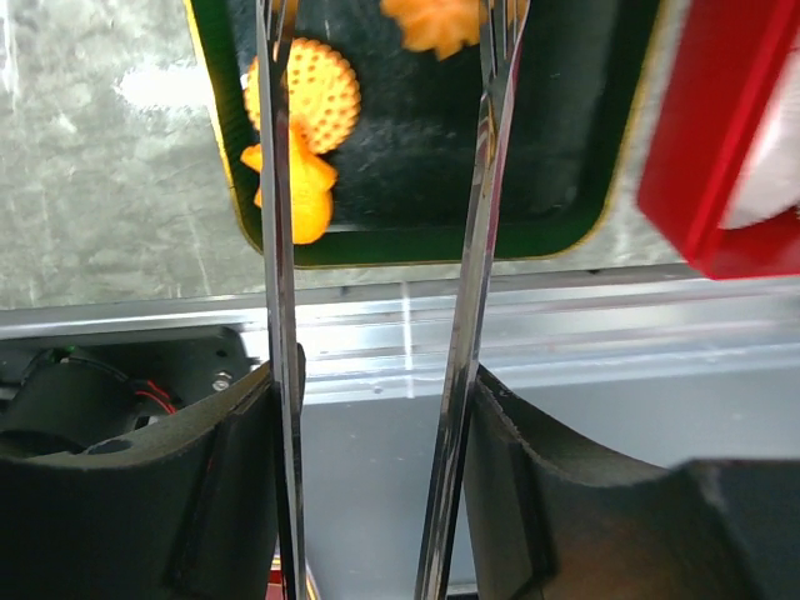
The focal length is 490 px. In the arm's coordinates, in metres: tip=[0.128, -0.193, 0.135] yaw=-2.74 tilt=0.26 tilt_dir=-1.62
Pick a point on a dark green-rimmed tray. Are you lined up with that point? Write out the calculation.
Dark green-rimmed tray: pixel (404, 163)
Spot straight below the gripper: (361, 190)
Offset right in the image ≈ 0.021 m
Offset up in the image ≈ 0.015 m
Image right, in the arm's axes = (cos(yaw), sin(yaw)) = (cos(-2.74), sin(-2.74)) = (-0.920, -0.391)
Image up, in the arm's axes = (-sin(yaw), cos(yaw)) = (0.391, -0.920)
Move = offset right * image right + offset up * image up = 0.021 * (-0.920, -0.391) + 0.015 * (0.391, -0.920) = (-0.013, -0.022) m
Target = tip + move = (0.128, -0.193) + (-0.013, -0.022) = (0.115, -0.215) m
Distance to move = sqrt((-0.013)^2 + (-0.022)^2) = 0.026 m
Lined up (within 0.02 m)? 0.026 >= 0.02, so no
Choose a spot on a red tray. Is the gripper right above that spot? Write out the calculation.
Red tray: pixel (738, 44)
Spot straight below the gripper: (361, 190)
Offset right in the image ≈ 0.143 m
Offset up in the image ≈ 0.073 m
Image right, in the arm's axes = (cos(yaw), sin(yaw)) = (cos(-2.74), sin(-2.74)) = (-0.920, -0.391)
Image up, in the arm's axes = (-sin(yaw), cos(yaw)) = (0.391, -0.920)
Move = offset right * image right + offset up * image up = 0.143 * (-0.920, -0.391) + 0.073 * (0.391, -0.920) = (-0.103, -0.123) m
Target = tip + move = (0.128, -0.193) + (-0.103, -0.123) = (0.025, -0.316) m
Distance to move = sqrt((-0.103)^2 + (-0.123)^2) = 0.160 m
Lined up (within 0.02 m)? 0.160 >= 0.02, so no
